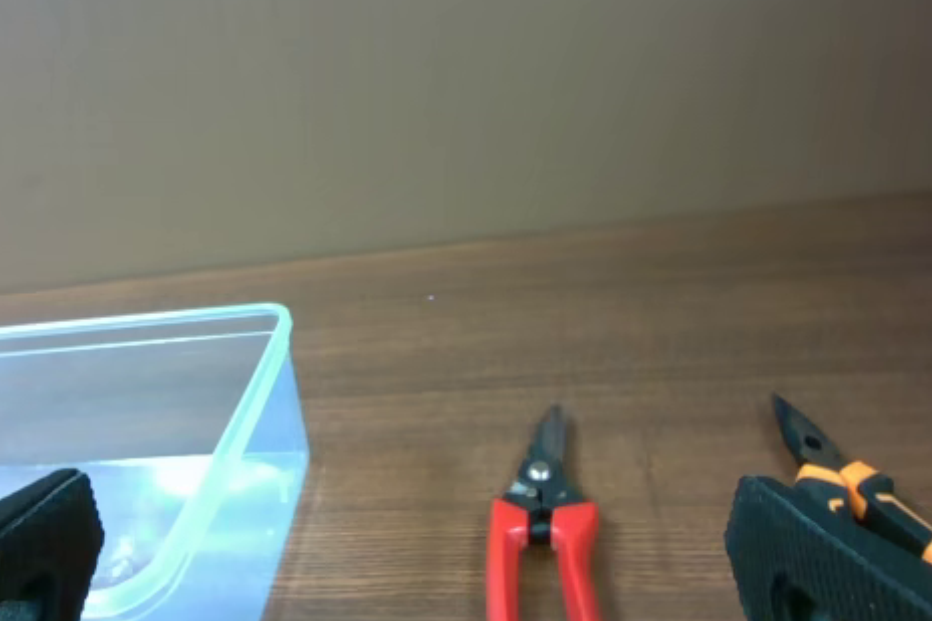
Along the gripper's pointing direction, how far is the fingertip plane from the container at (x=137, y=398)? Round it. 24 cm
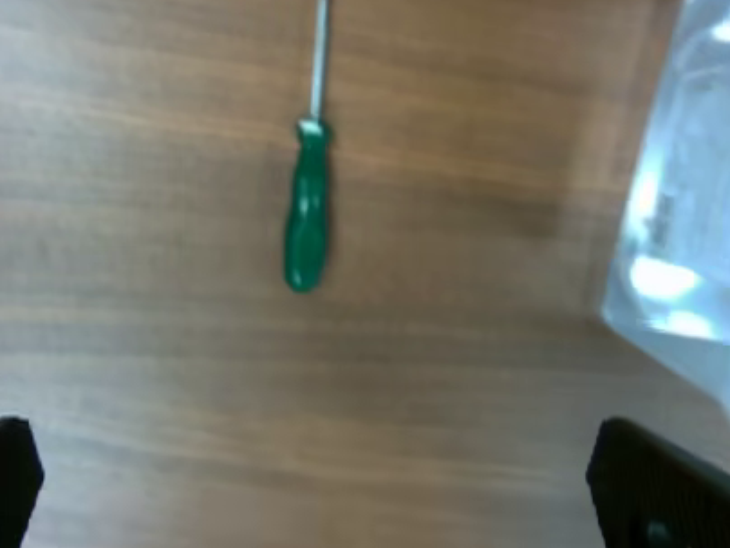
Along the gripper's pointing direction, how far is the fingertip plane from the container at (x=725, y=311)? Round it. 10 cm
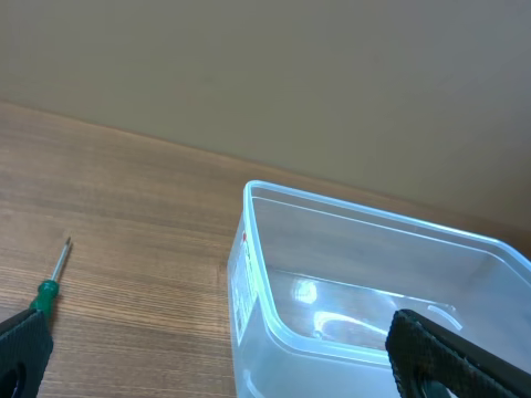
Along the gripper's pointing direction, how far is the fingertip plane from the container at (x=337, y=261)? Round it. 25 cm
